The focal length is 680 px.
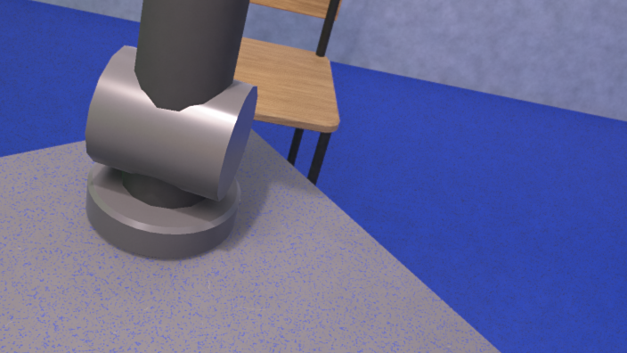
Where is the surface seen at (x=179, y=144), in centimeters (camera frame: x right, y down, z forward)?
(-10.5, -2.5, 53.0)

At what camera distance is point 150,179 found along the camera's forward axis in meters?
0.566

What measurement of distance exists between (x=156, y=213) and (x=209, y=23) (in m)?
0.173

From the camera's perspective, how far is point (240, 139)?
580 millimetres

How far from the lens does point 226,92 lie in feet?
1.771

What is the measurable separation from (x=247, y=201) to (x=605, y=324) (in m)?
1.726

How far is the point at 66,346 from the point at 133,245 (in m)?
0.106

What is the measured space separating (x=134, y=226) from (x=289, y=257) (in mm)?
145

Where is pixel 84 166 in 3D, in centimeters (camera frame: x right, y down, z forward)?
(-22.2, -1.0, 65.7)

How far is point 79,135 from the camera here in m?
2.177

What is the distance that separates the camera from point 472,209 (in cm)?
238.8

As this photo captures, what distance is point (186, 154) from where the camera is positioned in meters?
0.532

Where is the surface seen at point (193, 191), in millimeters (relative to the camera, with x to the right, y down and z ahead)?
(-100, 12, 566)

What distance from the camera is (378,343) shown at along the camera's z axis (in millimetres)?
563

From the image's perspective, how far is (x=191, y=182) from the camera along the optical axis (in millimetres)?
549

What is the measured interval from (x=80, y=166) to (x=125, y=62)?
0.522ft

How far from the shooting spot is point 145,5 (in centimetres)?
50.5

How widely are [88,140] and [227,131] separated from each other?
114 millimetres
